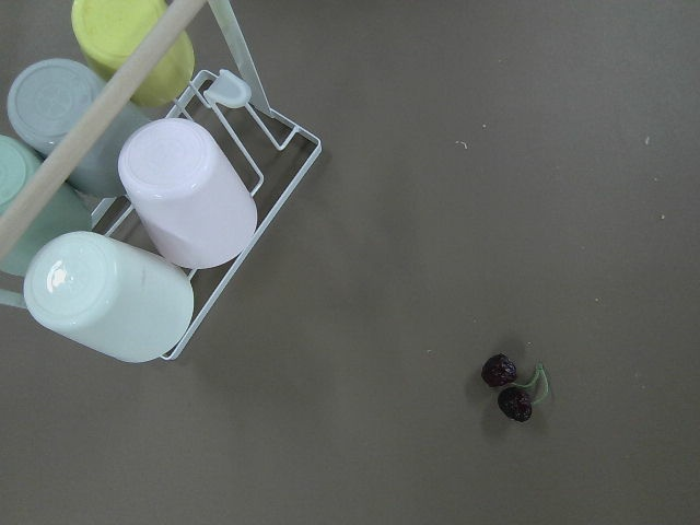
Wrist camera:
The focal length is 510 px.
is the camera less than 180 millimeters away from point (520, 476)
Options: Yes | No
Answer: No
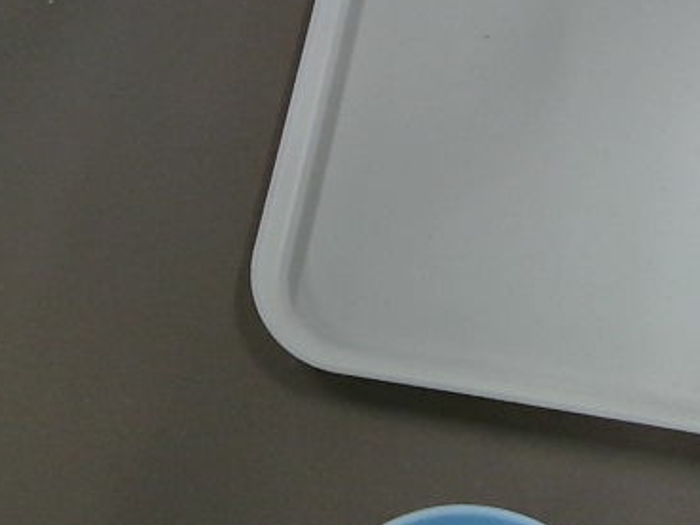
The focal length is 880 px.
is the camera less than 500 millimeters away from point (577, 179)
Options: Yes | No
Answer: Yes
